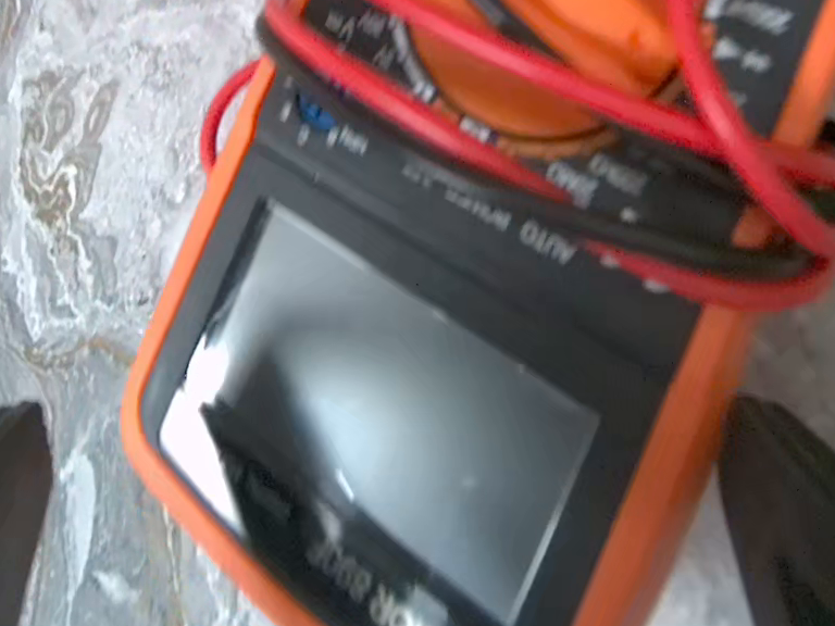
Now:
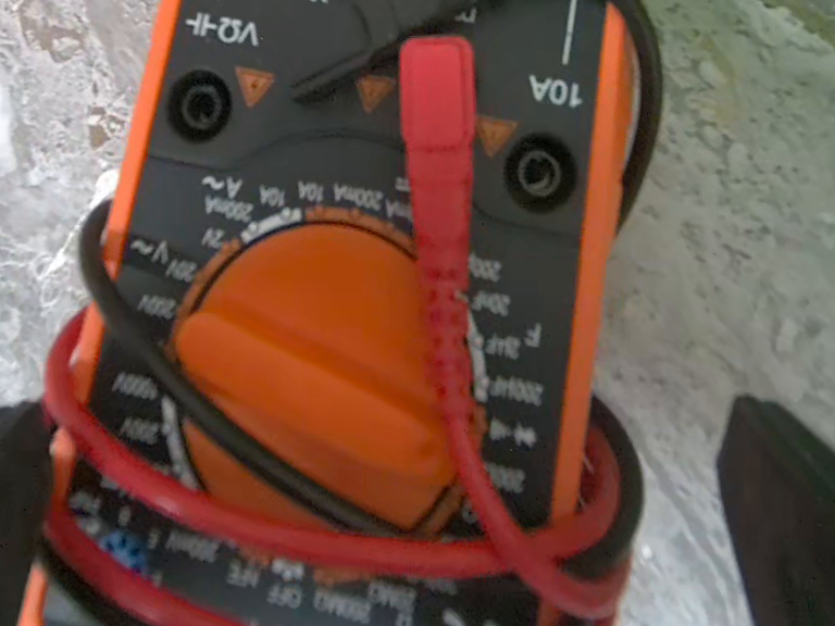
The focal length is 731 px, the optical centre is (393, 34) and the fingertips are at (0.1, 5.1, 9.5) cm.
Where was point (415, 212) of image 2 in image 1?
out of view
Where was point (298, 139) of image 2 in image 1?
out of view
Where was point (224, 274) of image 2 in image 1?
out of view
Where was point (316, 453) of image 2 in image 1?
[528, 0]
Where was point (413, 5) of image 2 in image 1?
out of view
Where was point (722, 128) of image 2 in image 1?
out of view
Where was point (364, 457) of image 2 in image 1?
[576, 20]
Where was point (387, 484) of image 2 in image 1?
[596, 53]
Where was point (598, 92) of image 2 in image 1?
out of view
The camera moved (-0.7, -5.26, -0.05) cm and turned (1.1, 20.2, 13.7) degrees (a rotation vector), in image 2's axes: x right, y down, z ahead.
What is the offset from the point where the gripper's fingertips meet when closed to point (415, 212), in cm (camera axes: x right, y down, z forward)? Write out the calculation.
Match in image 1: out of view, so can't triangulate
Depth by eye ≈ 10.1 cm
Right of the camera ≈ 0.3 cm
Down from the camera ≈ 2.3 cm
From the fingertips = (right, down, depth) - fingertips = (0.3, 2.3, 10.1) - (0.1, 5.1, 9.5) = (0.2, -2.8, 0.6) cm
Is that point where the fingertips would close? no
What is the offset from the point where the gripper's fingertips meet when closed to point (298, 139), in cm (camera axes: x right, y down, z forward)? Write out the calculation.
Match in image 1: out of view, so can't triangulate
Depth by eye ≈ 10.9 cm
Right of the camera = (x - centre x) × depth / focal length = (298 - 393) × 10.9 / 731 = -1.4 cm
Down from the camera = (y - centre y) × depth / focal length = (139 - 34) × 10.9 / 731 = 1.6 cm
From the fingertips = (right, down, depth) - fingertips = (-1.4, 1.6, 10.9) - (0.1, 5.1, 9.5) = (-1.5, -3.5, 1.4) cm
Is that point where the fingertips would close? no
